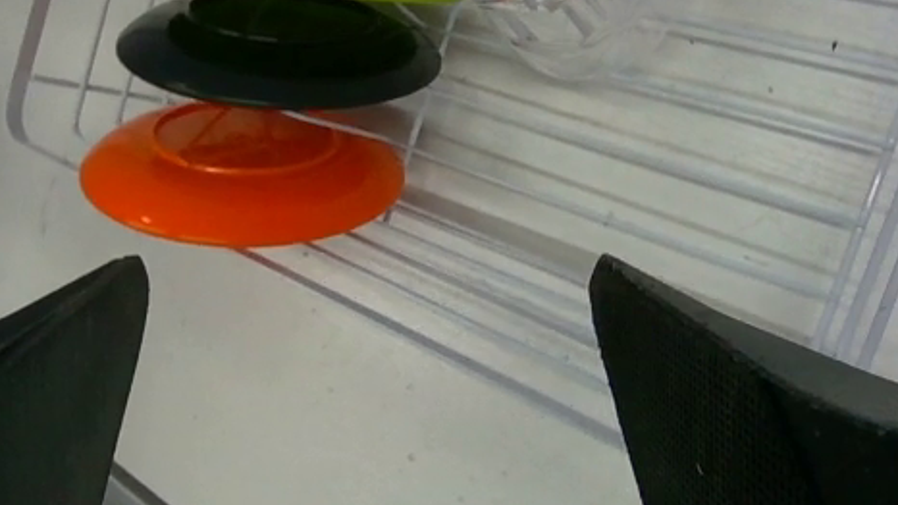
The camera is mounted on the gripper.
[request] Along the tool's pointing axis, how far past the tip is the orange plate @ (x=197, y=172), in metres?
[reply] 0.114 meters
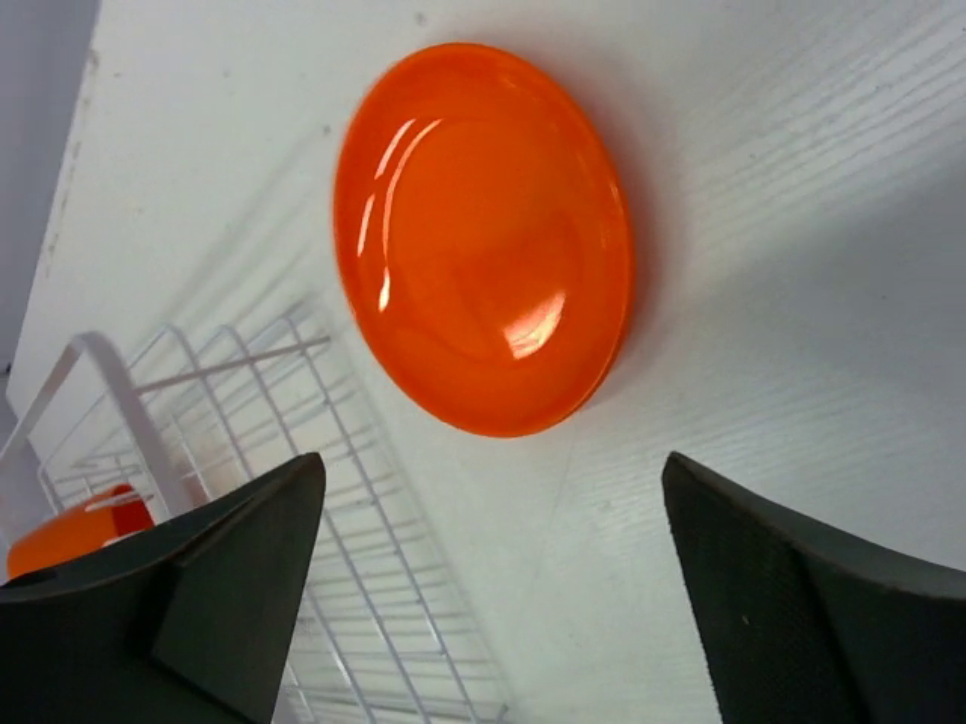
[request] Along the tool's pointing axis, how far past the tip is the orange plate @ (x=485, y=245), in metres?
[reply] 0.106 meters
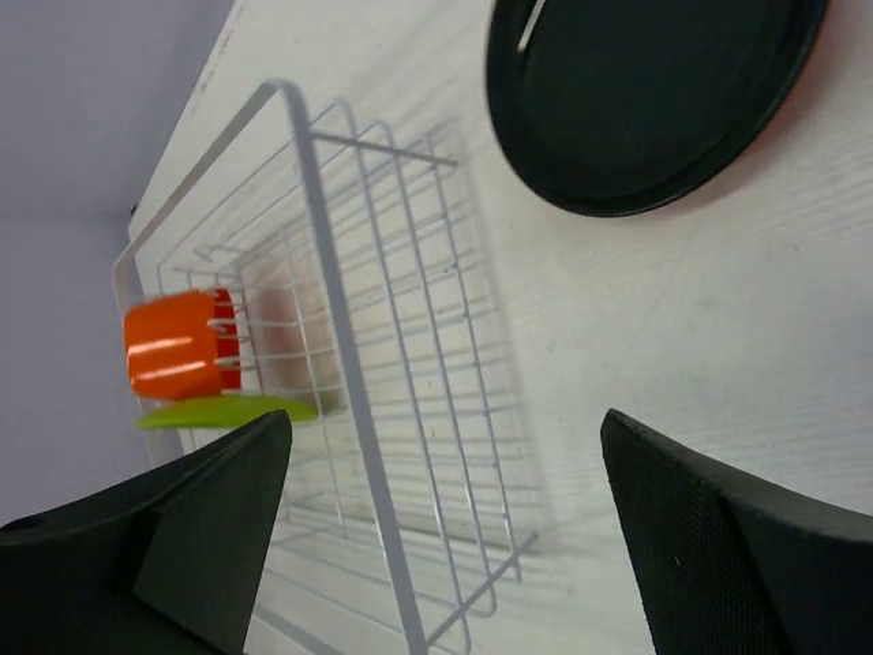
[request] Along the tool's pointing axis, how far past the tip is the lime-green plate @ (x=216, y=410), in metres?
[reply] 0.134 meters
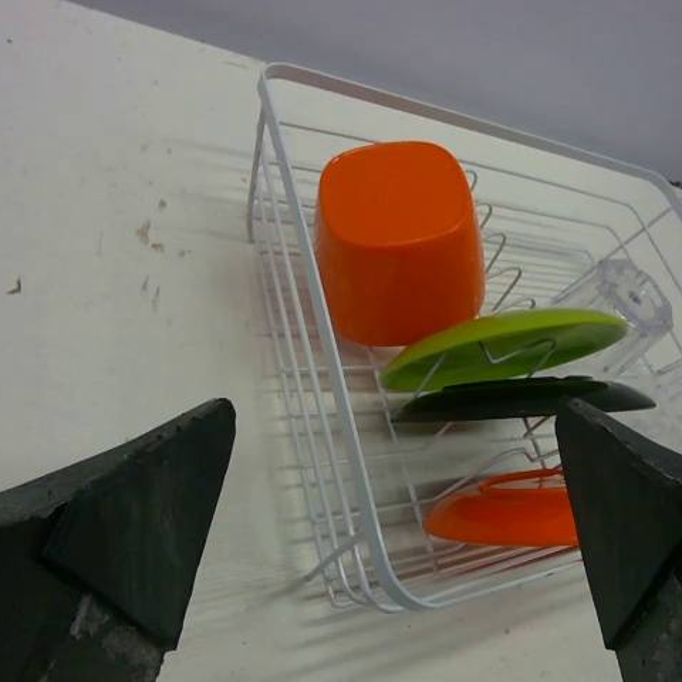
[request] Along the tool's pointing axis, how far past the tip is the lime-green plate @ (x=465, y=347), in metres?
[reply] 0.115 meters
